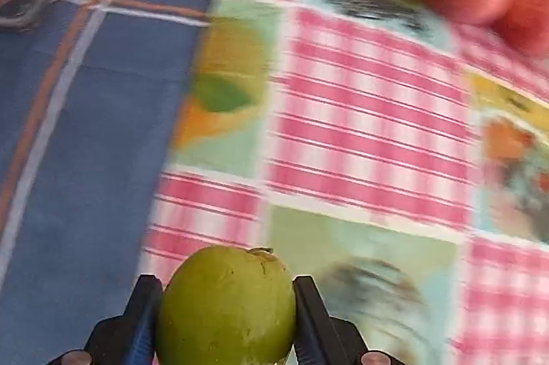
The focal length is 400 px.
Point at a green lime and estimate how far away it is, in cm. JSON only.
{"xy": [226, 322], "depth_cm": 8.8}
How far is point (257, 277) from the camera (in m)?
0.095
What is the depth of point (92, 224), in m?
0.186
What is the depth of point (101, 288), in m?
0.176
